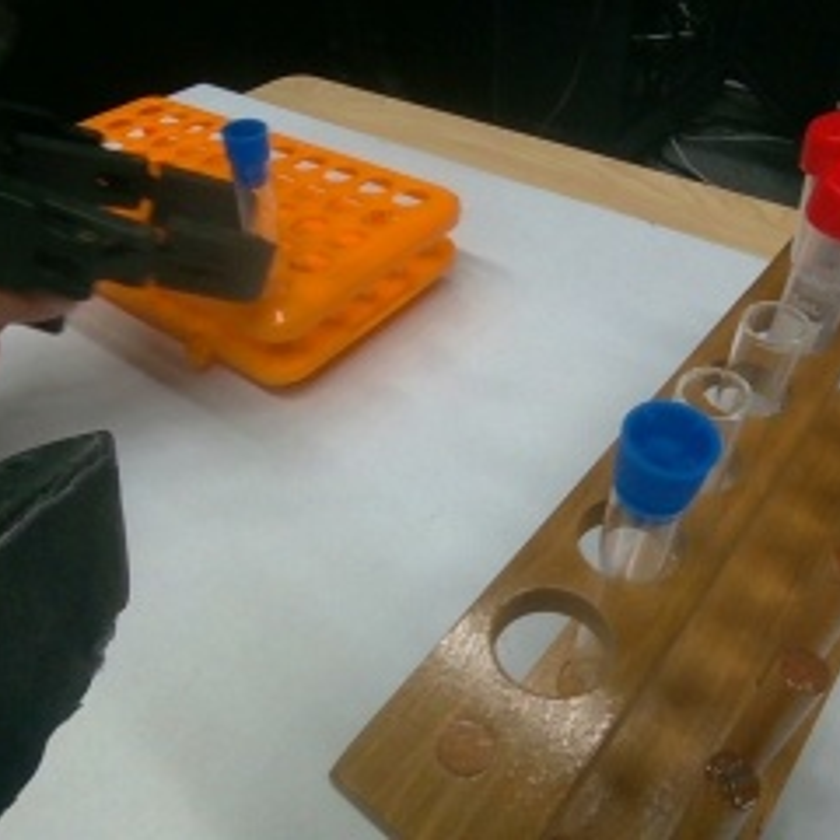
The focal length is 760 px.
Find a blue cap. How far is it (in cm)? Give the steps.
Location: (670, 439)
Endpoints: (658, 517), (677, 403)
Apparent size = √((677 - 658)² + (517 - 403)²) = 116 px
Actual size ≈ 2.0 cm
Depth = focal length × actual size / apparent size = 760 × 2.0 / 116 = 13.1 cm
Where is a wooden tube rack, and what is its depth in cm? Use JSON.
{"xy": [558, 750], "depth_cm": 13.0}
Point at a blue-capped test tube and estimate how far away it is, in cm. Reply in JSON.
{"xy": [243, 131], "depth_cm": 26.6}
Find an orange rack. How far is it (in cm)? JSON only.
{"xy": [369, 218], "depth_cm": 34.8}
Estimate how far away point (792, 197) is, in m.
1.656
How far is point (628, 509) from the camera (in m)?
0.134
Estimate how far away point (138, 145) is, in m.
0.418
